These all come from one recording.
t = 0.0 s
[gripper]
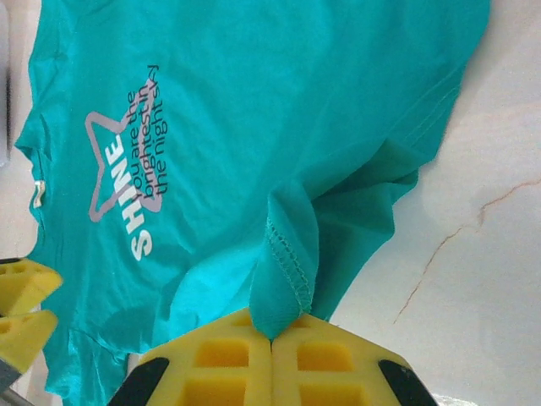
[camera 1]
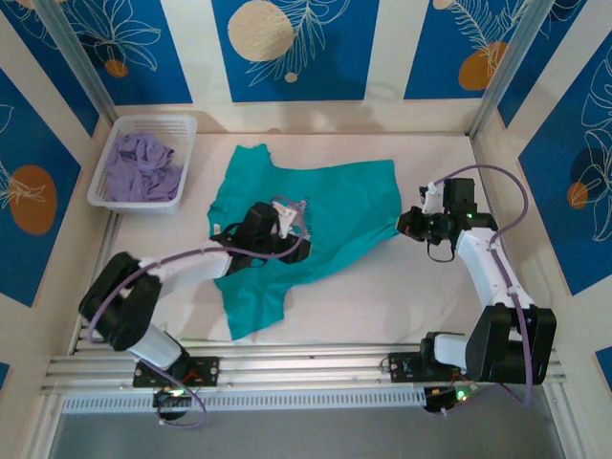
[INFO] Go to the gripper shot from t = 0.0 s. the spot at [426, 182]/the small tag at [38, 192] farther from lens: small tag at [38, 192]
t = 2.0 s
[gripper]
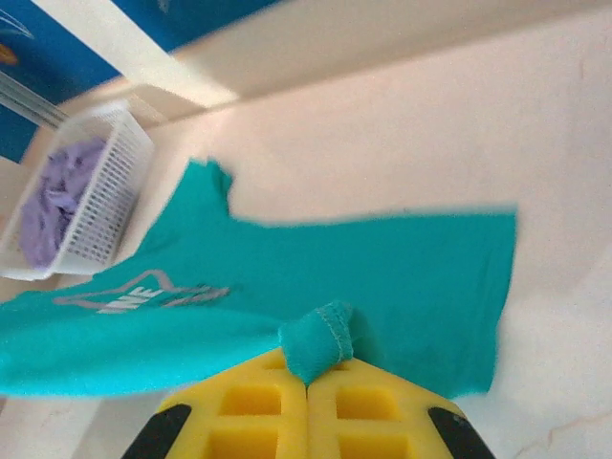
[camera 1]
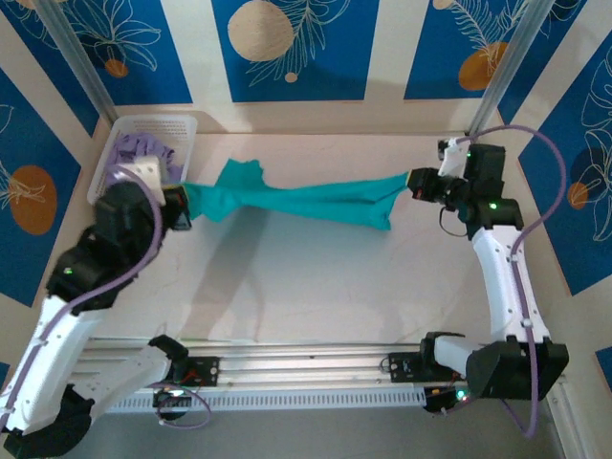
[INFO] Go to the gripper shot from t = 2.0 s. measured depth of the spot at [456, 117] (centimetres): 42.8
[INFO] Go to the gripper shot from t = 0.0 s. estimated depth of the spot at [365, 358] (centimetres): 6.4
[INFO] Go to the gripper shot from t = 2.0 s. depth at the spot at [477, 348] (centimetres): 32.0
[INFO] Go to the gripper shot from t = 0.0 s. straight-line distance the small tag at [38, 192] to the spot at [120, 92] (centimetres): 23.0
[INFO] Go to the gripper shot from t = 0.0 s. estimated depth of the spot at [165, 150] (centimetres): 32.5
